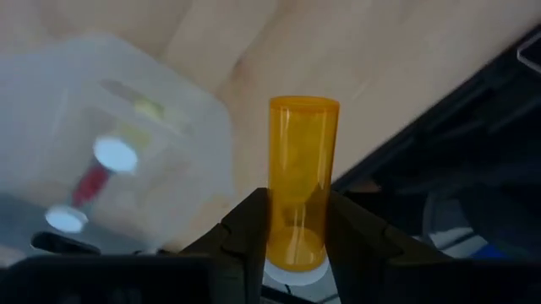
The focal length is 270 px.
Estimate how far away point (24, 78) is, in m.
0.208
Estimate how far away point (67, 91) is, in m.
0.216
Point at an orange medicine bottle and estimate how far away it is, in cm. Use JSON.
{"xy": [302, 169], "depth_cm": 8.5}
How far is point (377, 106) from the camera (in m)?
0.231
